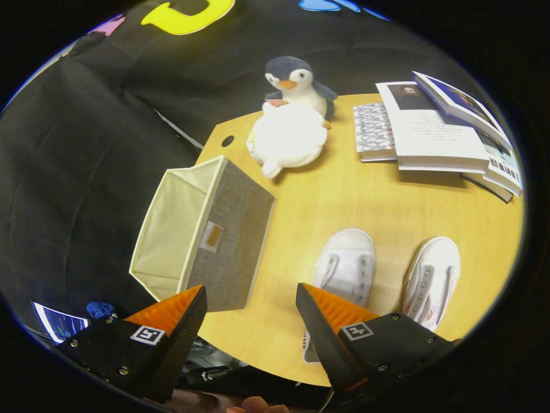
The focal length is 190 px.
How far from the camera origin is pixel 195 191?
43.9cm

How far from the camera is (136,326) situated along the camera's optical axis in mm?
55

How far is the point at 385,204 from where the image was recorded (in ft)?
0.919

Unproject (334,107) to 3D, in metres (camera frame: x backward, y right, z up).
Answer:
(-0.445, 0.177, 0.319)

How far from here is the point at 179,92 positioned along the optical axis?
2.013 ft

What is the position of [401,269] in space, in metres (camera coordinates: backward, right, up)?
(-0.223, 0.196, -0.105)

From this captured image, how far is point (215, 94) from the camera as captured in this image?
0.614 metres

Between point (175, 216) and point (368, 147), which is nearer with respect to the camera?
point (368, 147)

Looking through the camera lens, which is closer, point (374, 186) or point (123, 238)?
point (374, 186)

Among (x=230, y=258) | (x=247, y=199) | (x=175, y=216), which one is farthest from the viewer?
(x=175, y=216)

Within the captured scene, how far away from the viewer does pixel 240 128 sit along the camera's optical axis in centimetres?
62.5

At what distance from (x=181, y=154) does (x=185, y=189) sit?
73.3 cm

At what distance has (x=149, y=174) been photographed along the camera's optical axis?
84.0 centimetres

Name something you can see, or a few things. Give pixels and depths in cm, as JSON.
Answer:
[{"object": "storage box", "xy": [201, 229], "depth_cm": 22.4}]

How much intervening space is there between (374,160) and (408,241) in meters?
0.178

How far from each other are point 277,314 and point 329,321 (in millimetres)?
247

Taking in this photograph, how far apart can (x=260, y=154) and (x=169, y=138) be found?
33.27 inches

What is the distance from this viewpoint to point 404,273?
8.54 inches
